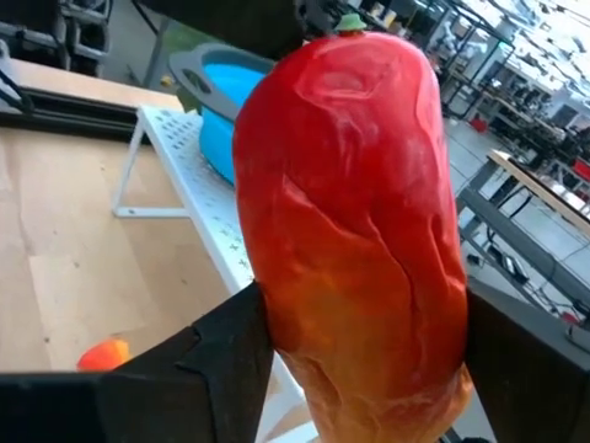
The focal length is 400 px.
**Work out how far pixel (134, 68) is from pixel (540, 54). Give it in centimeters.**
Around 442.8 centimeters

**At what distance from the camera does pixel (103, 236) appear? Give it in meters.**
Around 0.437 meters

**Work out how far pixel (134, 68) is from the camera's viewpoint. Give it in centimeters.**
Around 281.4 centimeters

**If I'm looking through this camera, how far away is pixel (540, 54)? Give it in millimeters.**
Around 4458 millimeters

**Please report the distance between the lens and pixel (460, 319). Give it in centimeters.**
Around 8.3 centimeters

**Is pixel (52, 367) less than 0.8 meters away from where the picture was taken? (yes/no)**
Yes

